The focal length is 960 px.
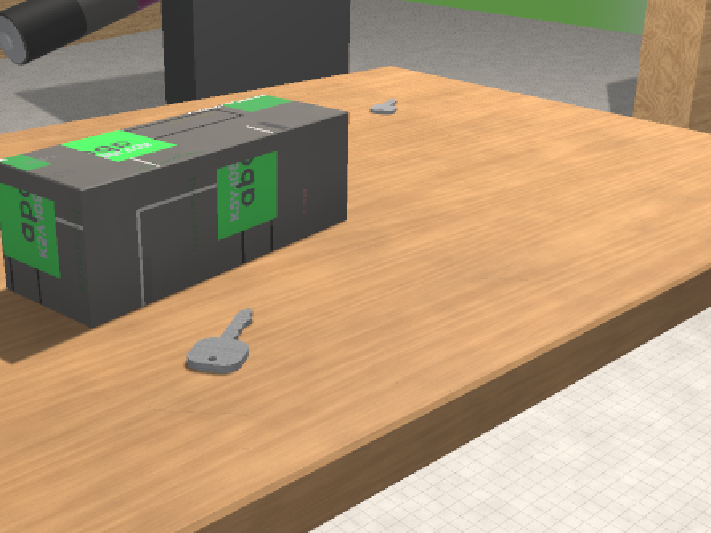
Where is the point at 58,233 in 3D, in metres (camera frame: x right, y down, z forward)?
(-0.139, -0.015, 0.445)

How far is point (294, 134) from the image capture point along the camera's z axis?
53.4 cm

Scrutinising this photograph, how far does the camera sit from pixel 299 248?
0.553 metres

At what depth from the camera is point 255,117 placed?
1.803ft

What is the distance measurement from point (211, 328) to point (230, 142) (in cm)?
10.5

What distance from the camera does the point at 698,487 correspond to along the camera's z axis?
1.398 m

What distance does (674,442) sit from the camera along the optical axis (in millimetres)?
1502

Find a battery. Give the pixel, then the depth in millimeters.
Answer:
(81, 7), 245 millimeters

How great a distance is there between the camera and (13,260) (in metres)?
0.477

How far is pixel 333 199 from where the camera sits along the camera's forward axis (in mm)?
579

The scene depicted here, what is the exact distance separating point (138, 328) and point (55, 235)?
5.9cm

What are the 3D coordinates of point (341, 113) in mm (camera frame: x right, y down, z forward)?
(-9, -91, 564)

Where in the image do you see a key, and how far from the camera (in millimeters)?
[222,347], 430 millimeters

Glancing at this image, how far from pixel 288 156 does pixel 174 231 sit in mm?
89

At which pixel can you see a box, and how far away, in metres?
(167, 203), 0.469 metres

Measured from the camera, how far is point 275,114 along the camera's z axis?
1.829 feet
